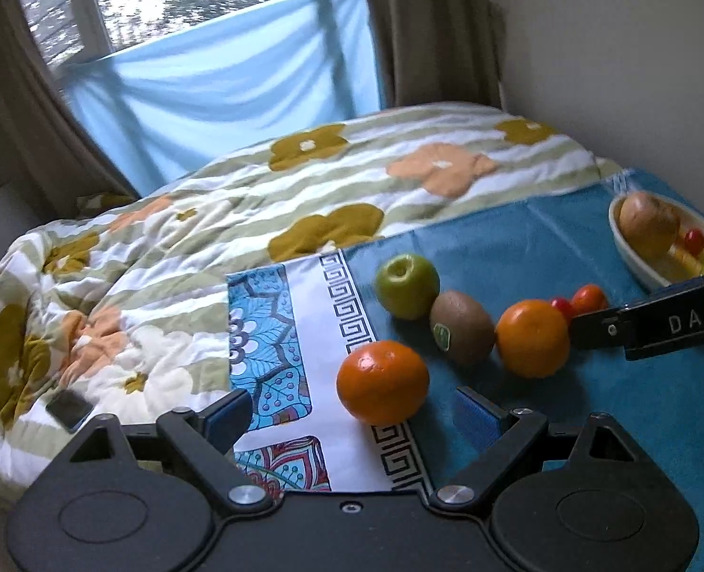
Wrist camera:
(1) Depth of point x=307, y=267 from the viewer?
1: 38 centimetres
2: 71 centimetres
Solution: 1: 38 centimetres
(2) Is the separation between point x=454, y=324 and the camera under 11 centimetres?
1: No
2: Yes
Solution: 1: No
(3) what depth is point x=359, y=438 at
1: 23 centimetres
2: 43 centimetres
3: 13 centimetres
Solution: 1: 23 centimetres
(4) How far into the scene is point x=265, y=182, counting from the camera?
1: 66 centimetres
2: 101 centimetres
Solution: 2: 101 centimetres
